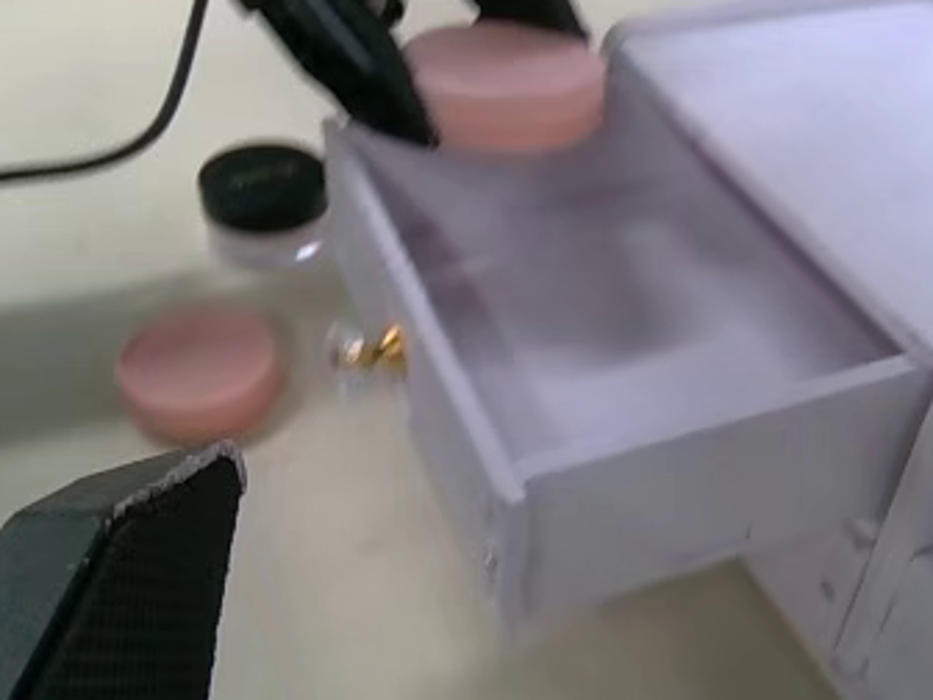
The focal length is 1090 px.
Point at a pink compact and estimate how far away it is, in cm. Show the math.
Position in the image: (503, 90)
Edge pixels: (417, 86), (606, 86)
Apparent size = 606 - 417 = 189 px
Real size: about 4.8 cm
Distance = focal length * real size / apparent size = 1090 * 4.8 / 189 = 27.7 cm
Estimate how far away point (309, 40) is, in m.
0.275
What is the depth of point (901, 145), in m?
0.277
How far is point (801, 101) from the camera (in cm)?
29.3
